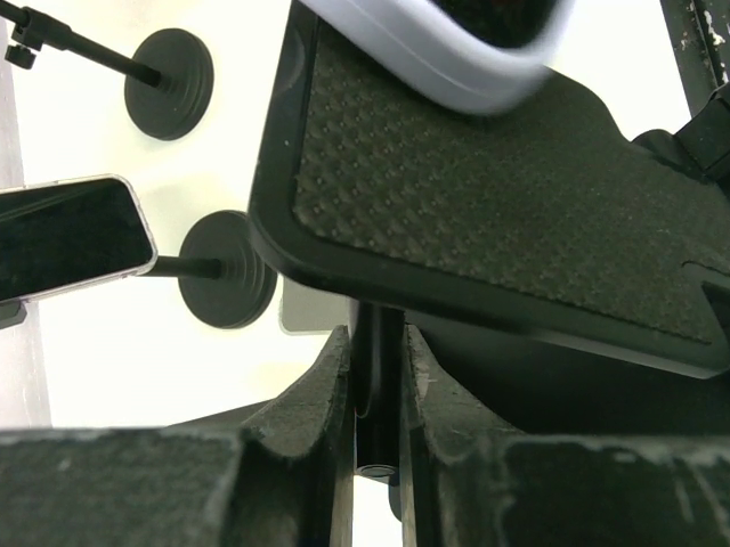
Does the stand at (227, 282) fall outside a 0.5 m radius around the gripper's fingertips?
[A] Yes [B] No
[B] No
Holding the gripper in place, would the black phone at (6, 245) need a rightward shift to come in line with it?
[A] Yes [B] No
[A] Yes
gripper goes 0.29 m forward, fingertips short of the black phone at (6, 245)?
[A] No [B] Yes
[A] No
